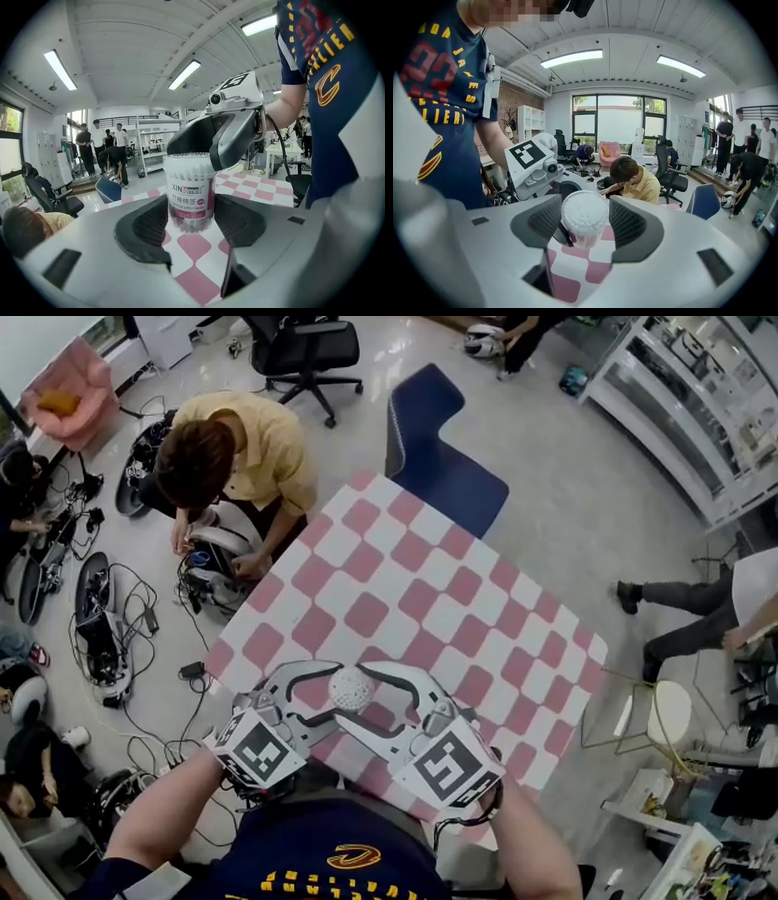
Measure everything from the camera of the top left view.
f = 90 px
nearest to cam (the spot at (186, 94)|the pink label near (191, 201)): The pink label near (191, 201).
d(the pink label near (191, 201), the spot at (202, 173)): 2.8 cm.
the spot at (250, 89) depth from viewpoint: 10.5 cm.
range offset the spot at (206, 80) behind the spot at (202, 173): 247.9 cm.
